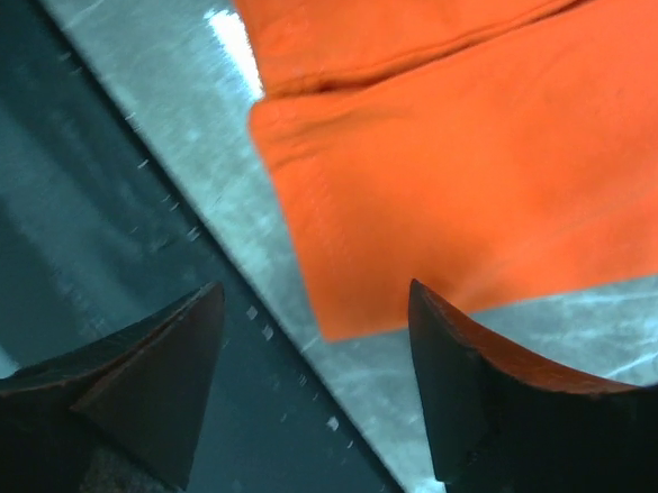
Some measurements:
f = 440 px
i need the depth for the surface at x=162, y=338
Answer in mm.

96

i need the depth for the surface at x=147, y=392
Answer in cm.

8.9

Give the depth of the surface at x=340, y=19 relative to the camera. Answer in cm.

13.8

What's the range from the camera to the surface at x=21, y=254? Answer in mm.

187

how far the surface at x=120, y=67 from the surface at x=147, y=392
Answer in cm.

12.7

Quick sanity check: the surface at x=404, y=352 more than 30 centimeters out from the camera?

no

